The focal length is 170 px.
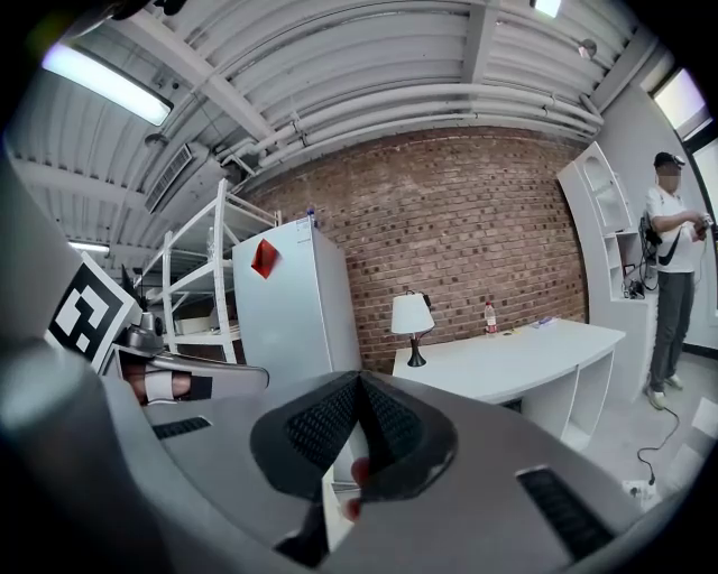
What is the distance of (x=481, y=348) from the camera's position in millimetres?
780

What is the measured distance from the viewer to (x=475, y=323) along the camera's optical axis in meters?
1.054

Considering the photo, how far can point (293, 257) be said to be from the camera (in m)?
0.709

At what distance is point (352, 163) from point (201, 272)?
1.437 metres

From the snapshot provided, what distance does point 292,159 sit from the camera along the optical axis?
1.396 metres

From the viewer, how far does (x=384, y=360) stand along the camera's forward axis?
3.938 ft

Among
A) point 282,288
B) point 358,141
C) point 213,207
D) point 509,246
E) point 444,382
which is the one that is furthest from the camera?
point 358,141

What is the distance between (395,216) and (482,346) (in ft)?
3.411

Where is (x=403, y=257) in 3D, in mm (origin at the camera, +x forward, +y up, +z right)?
(1186, 214, 325)

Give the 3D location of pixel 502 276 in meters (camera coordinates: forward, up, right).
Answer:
(1.010, 0.078, 1.040)

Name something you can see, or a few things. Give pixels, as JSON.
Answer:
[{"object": "desk", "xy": [527, 353]}]

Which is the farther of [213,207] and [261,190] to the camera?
[261,190]

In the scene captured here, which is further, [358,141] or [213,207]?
[358,141]

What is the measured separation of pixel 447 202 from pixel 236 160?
1.874 metres

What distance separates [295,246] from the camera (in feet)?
2.322

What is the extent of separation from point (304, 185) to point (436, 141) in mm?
1253

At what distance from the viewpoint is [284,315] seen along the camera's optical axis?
2.346 ft

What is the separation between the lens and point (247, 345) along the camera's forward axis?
771mm
